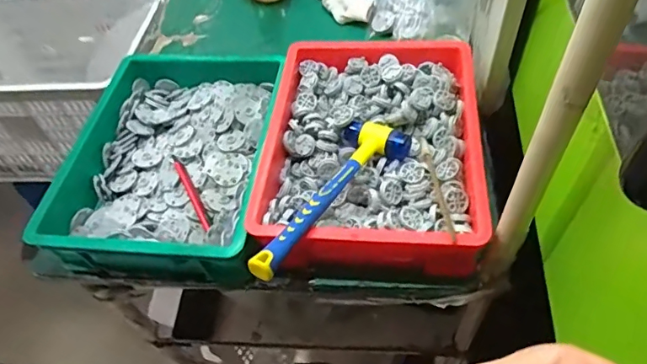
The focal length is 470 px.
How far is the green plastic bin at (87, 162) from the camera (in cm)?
66.4
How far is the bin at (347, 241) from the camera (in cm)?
63.3
